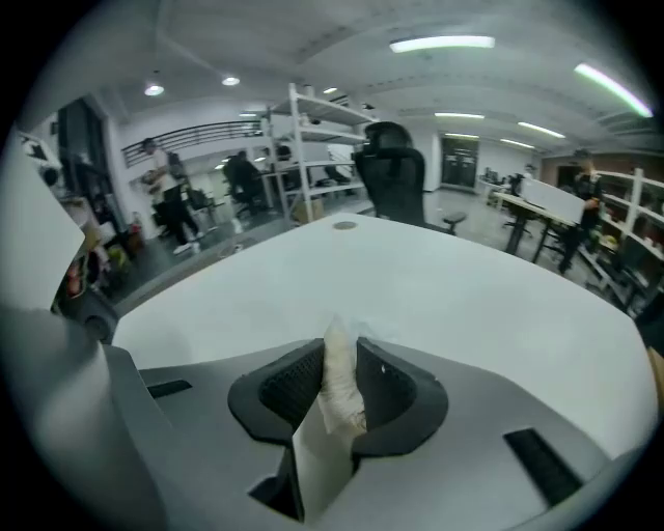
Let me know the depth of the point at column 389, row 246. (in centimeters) Close to 25.8 centimeters.
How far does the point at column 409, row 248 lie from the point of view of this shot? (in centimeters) The camera is 24.7 centimeters from the point at column 409, row 248.
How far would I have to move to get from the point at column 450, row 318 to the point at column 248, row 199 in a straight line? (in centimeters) About 360.1 centimeters.
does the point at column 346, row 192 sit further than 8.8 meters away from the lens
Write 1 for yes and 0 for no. 0
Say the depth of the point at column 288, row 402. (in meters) It's roughly 0.066 meters from the lens.
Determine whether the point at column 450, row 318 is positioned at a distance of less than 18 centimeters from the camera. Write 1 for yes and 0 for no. 1
